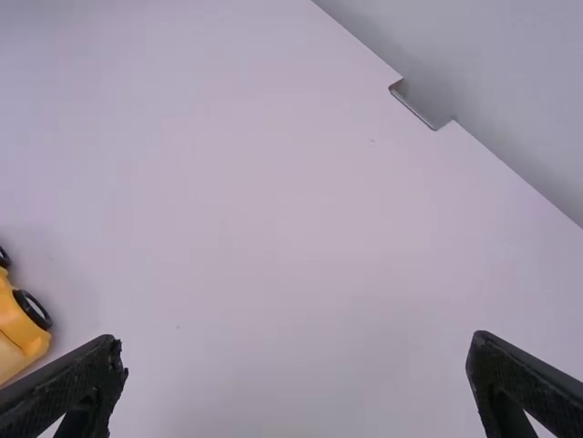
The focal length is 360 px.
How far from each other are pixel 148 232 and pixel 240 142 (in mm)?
102

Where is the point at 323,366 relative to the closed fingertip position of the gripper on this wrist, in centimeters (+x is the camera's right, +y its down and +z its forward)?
(1.8, 5.3, 12.4)

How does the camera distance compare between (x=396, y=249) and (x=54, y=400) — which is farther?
(x=396, y=249)

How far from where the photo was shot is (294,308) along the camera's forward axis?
0.765ft

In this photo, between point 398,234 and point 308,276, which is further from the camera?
point 398,234

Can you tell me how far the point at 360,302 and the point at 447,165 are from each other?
15.7 cm

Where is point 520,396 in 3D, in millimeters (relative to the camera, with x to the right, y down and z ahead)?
(47, 36, 73)

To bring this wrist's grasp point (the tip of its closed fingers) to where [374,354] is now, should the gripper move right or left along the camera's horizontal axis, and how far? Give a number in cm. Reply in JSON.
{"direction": "right", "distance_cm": 5.2}

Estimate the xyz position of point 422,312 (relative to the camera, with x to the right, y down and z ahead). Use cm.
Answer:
(9.0, 6.2, 24.6)

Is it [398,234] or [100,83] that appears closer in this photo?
[398,234]

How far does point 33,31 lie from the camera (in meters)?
0.310

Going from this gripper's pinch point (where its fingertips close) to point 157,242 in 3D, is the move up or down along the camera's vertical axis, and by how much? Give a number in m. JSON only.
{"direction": "up", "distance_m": 0.022}

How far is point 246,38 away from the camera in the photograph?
351 mm

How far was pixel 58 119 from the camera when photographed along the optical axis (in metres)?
0.271

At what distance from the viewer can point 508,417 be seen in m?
0.081

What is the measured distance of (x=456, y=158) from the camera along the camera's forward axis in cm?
32.2

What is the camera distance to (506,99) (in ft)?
1.056

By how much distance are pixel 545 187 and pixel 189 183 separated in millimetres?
320

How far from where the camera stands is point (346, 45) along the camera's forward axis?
374mm

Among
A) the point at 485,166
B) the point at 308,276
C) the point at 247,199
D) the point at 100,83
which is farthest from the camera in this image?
the point at 485,166

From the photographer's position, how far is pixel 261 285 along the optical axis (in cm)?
23.7

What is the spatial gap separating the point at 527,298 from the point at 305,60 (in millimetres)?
284

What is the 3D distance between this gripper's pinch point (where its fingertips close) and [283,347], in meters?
0.133

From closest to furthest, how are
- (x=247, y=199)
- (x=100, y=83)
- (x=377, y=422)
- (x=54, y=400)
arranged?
1. (x=54, y=400)
2. (x=377, y=422)
3. (x=247, y=199)
4. (x=100, y=83)

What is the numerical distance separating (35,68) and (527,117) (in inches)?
16.70

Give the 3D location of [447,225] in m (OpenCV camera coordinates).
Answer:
(0.124, 0.002, 0.285)

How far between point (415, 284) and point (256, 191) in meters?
0.135
